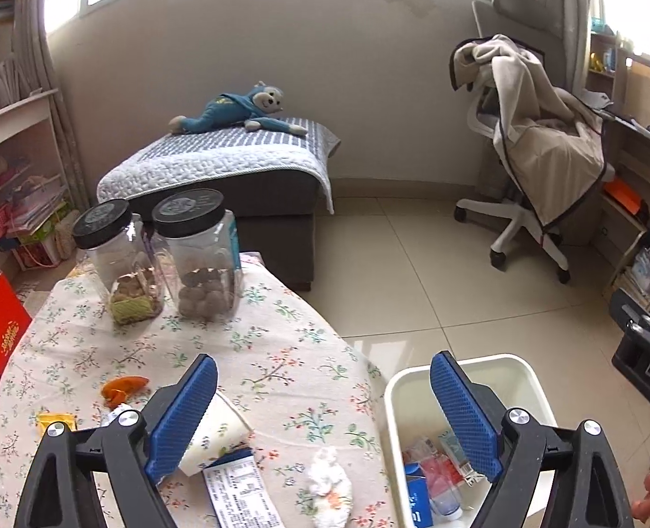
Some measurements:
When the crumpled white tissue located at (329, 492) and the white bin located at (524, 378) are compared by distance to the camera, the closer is the crumpled white tissue.
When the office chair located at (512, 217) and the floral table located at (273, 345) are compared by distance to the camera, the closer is the floral table.
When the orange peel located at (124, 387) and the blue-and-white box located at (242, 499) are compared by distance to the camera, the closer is the blue-and-white box.
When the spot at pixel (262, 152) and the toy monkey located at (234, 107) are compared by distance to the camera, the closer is the spot at pixel (262, 152).
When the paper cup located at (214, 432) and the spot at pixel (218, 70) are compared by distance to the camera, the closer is the paper cup located at (214, 432).
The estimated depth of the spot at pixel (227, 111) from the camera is 76.3 cm.
